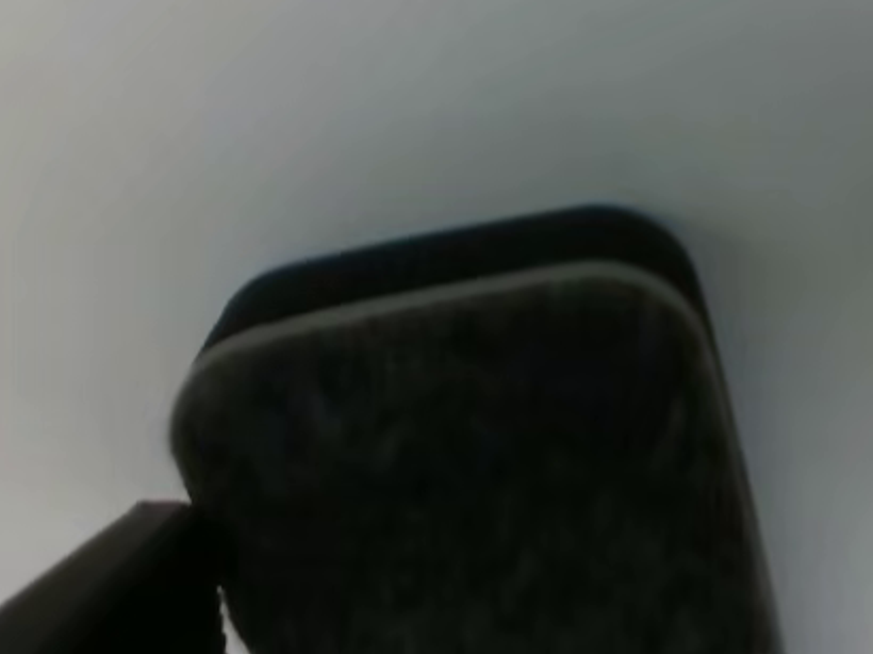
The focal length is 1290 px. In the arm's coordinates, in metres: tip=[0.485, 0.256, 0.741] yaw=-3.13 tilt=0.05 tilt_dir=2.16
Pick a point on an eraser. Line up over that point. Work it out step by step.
Eraser: pixel (467, 491)
Where the gripper would land: (660, 533)
Offset right in the image ~ -0.018 m
Offset up in the image ~ 0.004 m
Image right, in the arm's axes = (cos(yaw), sin(yaw)) = (cos(-3.13), sin(-3.13)) = (-1.000, -0.012)
Image up, in the arm's axes = (-sin(yaw), cos(yaw)) = (0.012, -1.000)
Move = offset right * image right + offset up * image up = -0.018 * (-1.000, -0.012) + 0.004 * (0.012, -1.000) = (0.018, -0.004) m
Goal = tip + move = (0.485, 0.256) + (0.018, -0.004) = (0.503, 0.252) m
Distance to move = sqrt(0.018**2 + (-0.004)**2) = 0.018 m
Lined up to begin with (within 0.02 m)? 0.018 < 0.02, so yes
